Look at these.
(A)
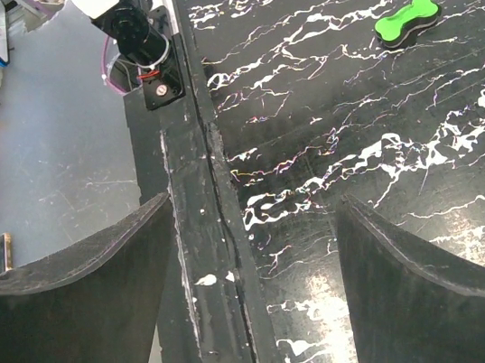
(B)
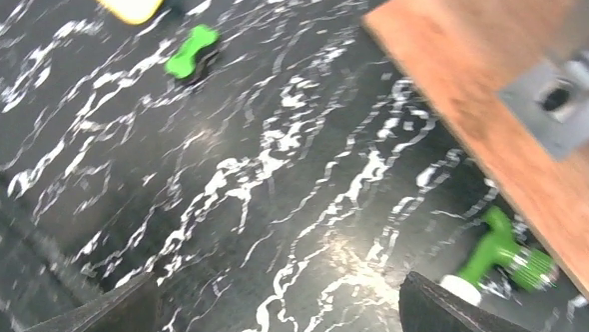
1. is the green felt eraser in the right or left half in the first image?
Right
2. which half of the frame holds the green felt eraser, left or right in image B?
Left
